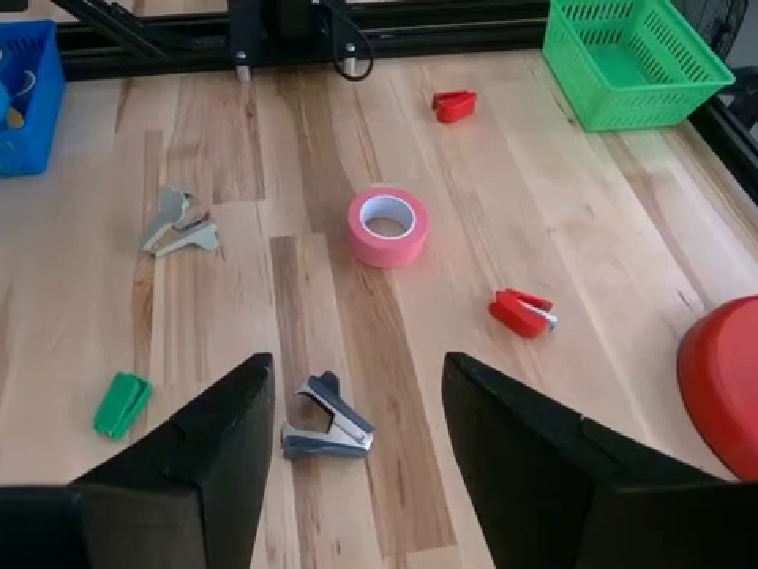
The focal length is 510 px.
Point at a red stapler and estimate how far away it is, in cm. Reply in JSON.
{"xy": [523, 312], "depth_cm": 35.3}
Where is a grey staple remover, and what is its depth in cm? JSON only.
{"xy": [346, 440], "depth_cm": 30.5}
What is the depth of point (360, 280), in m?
0.385
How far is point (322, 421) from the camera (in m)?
0.325
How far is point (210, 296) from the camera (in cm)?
37.7
